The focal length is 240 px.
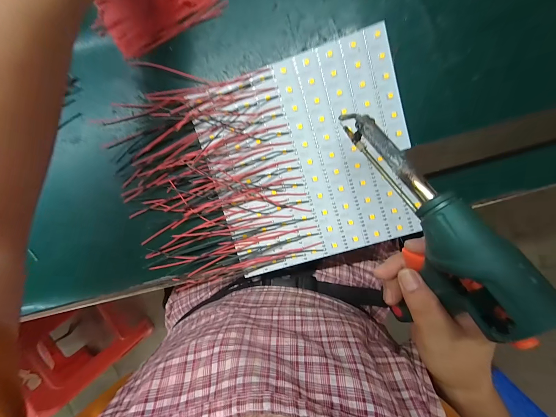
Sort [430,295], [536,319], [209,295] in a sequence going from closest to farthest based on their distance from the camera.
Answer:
1. [536,319]
2. [430,295]
3. [209,295]

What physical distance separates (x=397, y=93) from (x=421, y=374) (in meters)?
0.26

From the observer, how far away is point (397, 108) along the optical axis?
245 mm

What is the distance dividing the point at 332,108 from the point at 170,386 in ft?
0.91

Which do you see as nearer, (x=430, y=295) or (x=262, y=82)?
(x=430, y=295)

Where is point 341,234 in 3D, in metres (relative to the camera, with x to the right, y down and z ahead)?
(0.072, 0.030, 0.268)

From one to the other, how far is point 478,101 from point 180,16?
1.030 feet

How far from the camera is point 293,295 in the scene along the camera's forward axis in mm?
291

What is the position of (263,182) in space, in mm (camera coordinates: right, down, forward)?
(-17, -29, 267)

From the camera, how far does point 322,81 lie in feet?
0.80

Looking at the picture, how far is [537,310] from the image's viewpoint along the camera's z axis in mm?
123

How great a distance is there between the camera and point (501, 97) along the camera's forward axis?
9.14 inches

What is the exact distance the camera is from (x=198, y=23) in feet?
0.83

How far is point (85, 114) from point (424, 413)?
1.403 ft

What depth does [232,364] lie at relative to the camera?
17.0cm

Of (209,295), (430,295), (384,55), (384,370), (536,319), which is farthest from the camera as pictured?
(209,295)

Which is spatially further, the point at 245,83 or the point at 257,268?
the point at 257,268

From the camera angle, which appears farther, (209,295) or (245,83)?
(209,295)

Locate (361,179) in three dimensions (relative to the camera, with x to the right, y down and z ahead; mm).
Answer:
(90, -31, 258)

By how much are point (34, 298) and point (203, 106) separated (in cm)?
32.7

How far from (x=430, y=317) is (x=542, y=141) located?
0.669 ft

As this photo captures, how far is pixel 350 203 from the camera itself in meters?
0.26

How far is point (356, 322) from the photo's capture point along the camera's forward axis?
0.745ft
